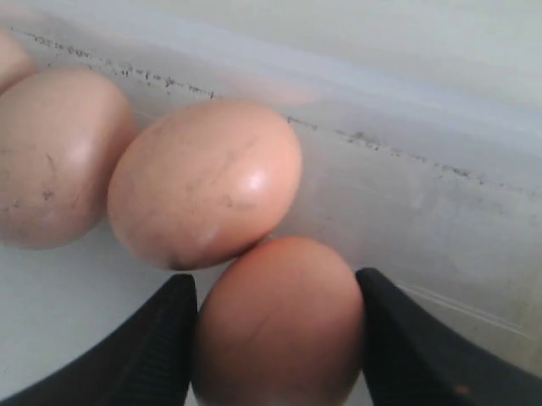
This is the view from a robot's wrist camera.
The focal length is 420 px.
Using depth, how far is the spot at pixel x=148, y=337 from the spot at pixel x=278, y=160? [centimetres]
About 5.1 cm
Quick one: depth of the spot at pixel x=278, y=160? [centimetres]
About 10.7 cm
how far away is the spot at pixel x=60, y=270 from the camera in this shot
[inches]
About 6.2 in
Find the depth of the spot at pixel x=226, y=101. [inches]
About 4.4 in
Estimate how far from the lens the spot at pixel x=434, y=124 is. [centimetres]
About 13.2 cm
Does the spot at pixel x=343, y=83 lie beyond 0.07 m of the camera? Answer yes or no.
Yes
